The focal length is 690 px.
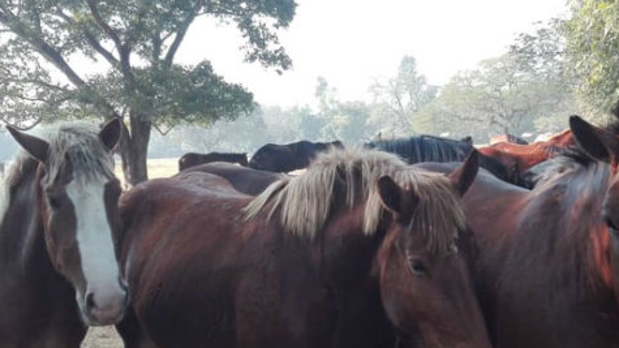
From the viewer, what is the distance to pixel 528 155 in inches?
298

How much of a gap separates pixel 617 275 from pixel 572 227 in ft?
1.34

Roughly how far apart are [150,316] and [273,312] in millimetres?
837

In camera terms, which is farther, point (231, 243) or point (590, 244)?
point (231, 243)

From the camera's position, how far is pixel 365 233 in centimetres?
278

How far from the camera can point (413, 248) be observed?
2.57m

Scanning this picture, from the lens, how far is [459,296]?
252cm

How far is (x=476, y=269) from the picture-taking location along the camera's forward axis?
2917mm

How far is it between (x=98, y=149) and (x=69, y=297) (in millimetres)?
710

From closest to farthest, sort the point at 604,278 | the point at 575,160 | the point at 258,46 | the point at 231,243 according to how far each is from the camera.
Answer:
1. the point at 604,278
2. the point at 575,160
3. the point at 231,243
4. the point at 258,46

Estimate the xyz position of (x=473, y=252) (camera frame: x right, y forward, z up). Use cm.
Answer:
(66, 273, -31)

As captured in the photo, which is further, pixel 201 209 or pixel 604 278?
pixel 201 209

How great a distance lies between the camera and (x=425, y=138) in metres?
6.92

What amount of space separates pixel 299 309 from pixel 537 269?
0.98 m

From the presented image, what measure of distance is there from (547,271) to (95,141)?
6.80 feet

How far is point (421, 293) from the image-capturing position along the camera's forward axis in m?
2.53

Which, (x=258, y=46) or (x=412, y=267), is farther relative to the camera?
(x=258, y=46)

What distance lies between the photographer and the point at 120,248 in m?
3.74

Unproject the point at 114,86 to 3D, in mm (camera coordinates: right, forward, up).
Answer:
(-5051, 18842, 2262)

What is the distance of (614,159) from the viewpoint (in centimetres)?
227

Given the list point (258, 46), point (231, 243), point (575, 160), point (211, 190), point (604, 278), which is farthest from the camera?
point (258, 46)

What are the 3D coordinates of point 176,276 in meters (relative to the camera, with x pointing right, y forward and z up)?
(-0.63, 3.41, -0.50)

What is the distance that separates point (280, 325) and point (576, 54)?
14.5 metres
